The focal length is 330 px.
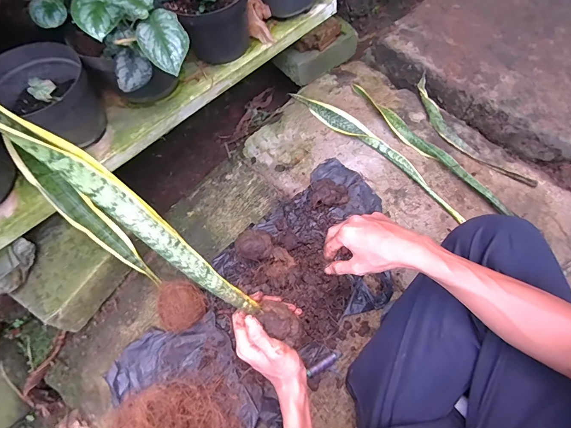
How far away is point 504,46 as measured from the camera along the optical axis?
3.038ft

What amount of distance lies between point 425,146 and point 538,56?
0.517m

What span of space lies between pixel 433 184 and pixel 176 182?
669 mm

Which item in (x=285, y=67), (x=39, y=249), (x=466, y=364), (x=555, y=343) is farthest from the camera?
(x=285, y=67)

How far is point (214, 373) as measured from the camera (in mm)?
614

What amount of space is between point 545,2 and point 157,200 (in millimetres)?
1319

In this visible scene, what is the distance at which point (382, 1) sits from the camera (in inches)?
48.19

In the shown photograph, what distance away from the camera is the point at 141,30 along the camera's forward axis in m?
0.508

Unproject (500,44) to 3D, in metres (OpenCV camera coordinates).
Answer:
(0.634, -0.500, 0.928)

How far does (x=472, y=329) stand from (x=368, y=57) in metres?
0.897

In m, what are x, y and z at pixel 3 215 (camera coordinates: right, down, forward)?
(-0.484, 0.002, 0.627)

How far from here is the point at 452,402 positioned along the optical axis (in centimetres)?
44.6

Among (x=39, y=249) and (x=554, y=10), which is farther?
(x=554, y=10)

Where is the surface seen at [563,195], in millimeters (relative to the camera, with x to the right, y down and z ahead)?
(629, -41, 698)

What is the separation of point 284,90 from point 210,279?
32.34 inches

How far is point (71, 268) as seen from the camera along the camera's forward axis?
0.663 m

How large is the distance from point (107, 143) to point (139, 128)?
0.212 feet

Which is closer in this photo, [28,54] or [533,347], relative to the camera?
[533,347]

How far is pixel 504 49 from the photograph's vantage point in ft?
3.025

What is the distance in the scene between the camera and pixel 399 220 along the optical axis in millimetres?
708

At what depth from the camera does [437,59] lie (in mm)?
929

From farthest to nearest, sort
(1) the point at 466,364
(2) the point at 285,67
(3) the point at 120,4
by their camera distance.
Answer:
(2) the point at 285,67
(3) the point at 120,4
(1) the point at 466,364

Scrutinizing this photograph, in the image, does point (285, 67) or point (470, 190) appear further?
point (285, 67)
